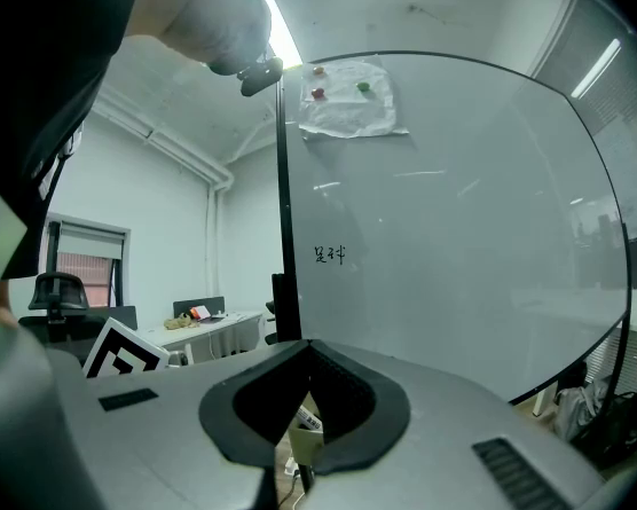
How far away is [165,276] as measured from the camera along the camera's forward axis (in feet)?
5.48

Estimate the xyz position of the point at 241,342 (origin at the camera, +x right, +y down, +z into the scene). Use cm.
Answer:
(-119.0, 135.0, 237.9)

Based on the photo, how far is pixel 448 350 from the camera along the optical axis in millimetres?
222

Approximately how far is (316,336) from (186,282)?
96.89 inches

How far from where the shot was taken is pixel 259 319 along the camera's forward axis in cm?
231.3

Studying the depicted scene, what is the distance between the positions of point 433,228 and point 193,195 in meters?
2.96

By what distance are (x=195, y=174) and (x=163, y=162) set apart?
583 millimetres

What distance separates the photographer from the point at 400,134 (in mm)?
270

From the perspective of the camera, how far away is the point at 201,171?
6.933 feet

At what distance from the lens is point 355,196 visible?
274 millimetres

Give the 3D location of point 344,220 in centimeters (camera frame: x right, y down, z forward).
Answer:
(4.1, -5.5, 27.3)

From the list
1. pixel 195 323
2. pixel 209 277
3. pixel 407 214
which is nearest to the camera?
pixel 407 214

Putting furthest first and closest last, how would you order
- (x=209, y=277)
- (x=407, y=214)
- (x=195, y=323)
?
(x=209, y=277), (x=195, y=323), (x=407, y=214)

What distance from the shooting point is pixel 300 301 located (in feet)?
0.89

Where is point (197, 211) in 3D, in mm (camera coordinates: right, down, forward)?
(-1826, -674, 2280)

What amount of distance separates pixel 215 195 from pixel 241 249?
1.09m

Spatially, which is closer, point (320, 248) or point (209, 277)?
point (320, 248)

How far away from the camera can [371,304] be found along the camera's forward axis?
0.25 meters

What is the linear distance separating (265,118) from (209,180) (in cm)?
130.3

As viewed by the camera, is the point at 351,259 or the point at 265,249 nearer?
the point at 351,259

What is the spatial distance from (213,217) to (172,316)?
1.62 metres

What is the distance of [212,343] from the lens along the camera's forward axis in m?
1.99

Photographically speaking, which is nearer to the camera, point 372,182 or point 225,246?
point 372,182
